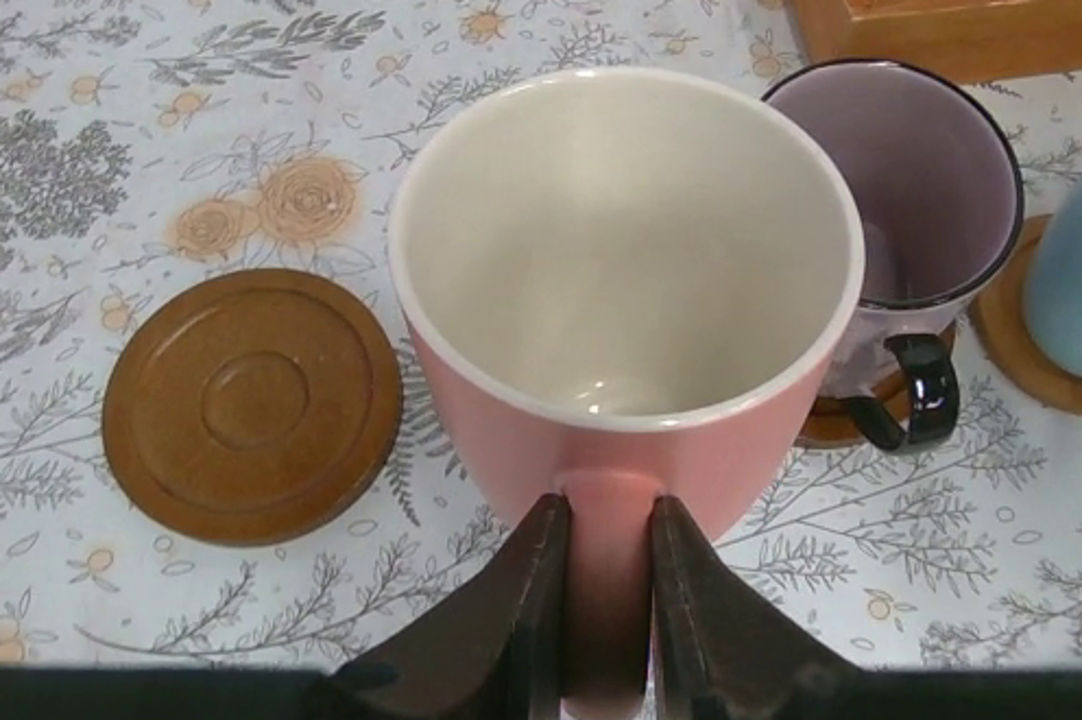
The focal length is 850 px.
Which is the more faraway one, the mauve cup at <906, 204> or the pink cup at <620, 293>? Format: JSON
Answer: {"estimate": "mauve cup"}
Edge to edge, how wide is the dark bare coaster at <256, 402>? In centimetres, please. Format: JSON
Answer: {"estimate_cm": 10.9}
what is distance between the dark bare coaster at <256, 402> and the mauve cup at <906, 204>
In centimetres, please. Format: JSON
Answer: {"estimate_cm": 25.3}
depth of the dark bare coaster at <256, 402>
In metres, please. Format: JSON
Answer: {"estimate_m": 0.318}
